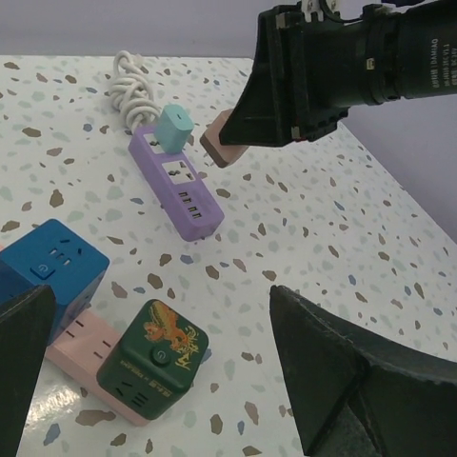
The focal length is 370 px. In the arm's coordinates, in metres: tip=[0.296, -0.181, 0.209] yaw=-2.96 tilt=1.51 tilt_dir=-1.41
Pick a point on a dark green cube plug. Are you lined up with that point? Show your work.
Dark green cube plug: at (149, 371)
Spot straight below the gripper: (87, 407)
Error right in the picture ≈ 0.026 m
Error up in the picture ≈ 0.004 m
Picture right, in the arm's axes = (cos(yaw), sin(yaw)) = (cos(-2.96), sin(-2.96)) = (-0.984, -0.181)
Picture up, in the arm's axes = (-sin(yaw), cos(yaw)) = (0.181, -0.984)
Move = error right · picture right + error up · picture up = 0.026 · (-0.984, -0.181) + 0.004 · (0.181, -0.984) = (-0.025, -0.009) m
Target = tip + move = (0.296, -0.181) + (-0.025, -0.009) = (0.271, -0.190) m
Length of the move = √((-0.025)² + (-0.009)²) = 0.027 m
Lined up (within 0.02 m)? 0.027 ≥ 0.02, so no
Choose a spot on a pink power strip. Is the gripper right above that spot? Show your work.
Pink power strip: at (70, 352)
Spot straight below the gripper: (87, 407)
Error right in the picture ≈ -0.022 m
Error up in the picture ≈ 0.030 m
Picture right, in the arm's axes = (cos(yaw), sin(yaw)) = (cos(-2.96), sin(-2.96)) = (-0.984, -0.181)
Picture up, in the arm's axes = (-sin(yaw), cos(yaw)) = (0.181, -0.984)
Move = error right · picture right + error up · picture up = -0.022 · (-0.984, -0.181) + 0.030 · (0.181, -0.984) = (0.027, -0.026) m
Target = tip + move = (0.296, -0.181) + (0.027, -0.026) = (0.323, -0.207) m
Length of the move = √(0.027² + (-0.026)²) = 0.037 m
Lined up (within 0.02 m)? 0.037 ≥ 0.02, so no
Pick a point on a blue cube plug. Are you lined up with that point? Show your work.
Blue cube plug: at (173, 129)
Spot straight below the gripper: (87, 407)
Error right in the picture ≈ 0.046 m
Error up in the picture ≈ 0.287 m
Picture right, in the arm's axes = (cos(yaw), sin(yaw)) = (cos(-2.96), sin(-2.96)) = (-0.984, -0.181)
Picture up, in the arm's axes = (-sin(yaw), cos(yaw)) = (0.181, -0.984)
Move = error right · picture right + error up · picture up = 0.046 · (-0.984, -0.181) + 0.287 · (0.181, -0.984) = (0.007, -0.291) m
Target = tip + move = (0.296, -0.181) + (0.007, -0.291) = (0.303, -0.472) m
Length of the move = √(0.007² + (-0.291)²) = 0.291 m
Lined up (within 0.02 m)? 0.291 ≥ 0.02, so no
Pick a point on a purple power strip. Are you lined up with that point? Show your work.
Purple power strip: at (195, 213)
Spot straight below the gripper: (87, 407)
Error right in the picture ≈ 0.086 m
Error up in the picture ≈ 0.203 m
Picture right, in the arm's axes = (cos(yaw), sin(yaw)) = (cos(-2.96), sin(-2.96)) = (-0.984, -0.181)
Picture up, in the arm's axes = (-sin(yaw), cos(yaw)) = (0.181, -0.984)
Move = error right · picture right + error up · picture up = 0.086 · (-0.984, -0.181) + 0.203 · (0.181, -0.984) = (-0.048, -0.215) m
Target = tip + move = (0.296, -0.181) + (-0.048, -0.215) = (0.248, -0.396) m
Length of the move = √((-0.048)² + (-0.215)²) = 0.220 m
Lined up (within 0.02 m)? 0.220 ≥ 0.02, so no
